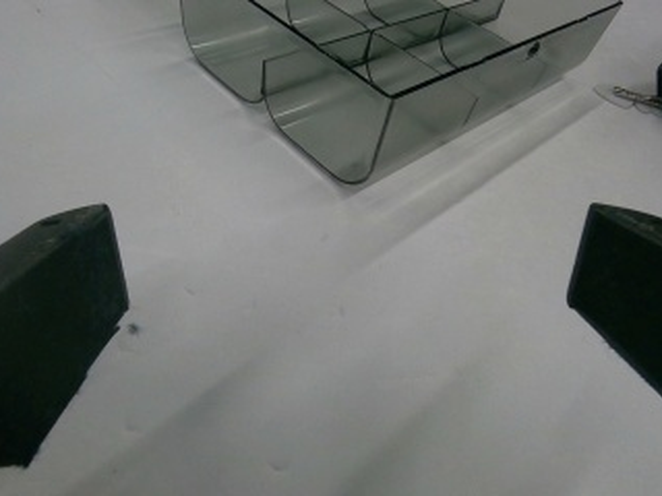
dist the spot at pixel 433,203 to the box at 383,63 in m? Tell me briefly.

Around 0.093 meters.

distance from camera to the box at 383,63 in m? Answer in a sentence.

It's about 0.228 meters away.

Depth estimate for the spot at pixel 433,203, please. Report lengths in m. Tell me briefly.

0.178 meters from the camera.

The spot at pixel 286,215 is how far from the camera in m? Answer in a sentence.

It's about 0.160 meters away.

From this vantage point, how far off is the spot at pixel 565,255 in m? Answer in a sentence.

I'd estimate 0.173 meters.

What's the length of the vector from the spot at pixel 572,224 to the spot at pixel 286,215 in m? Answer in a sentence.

My estimate is 0.118 meters.

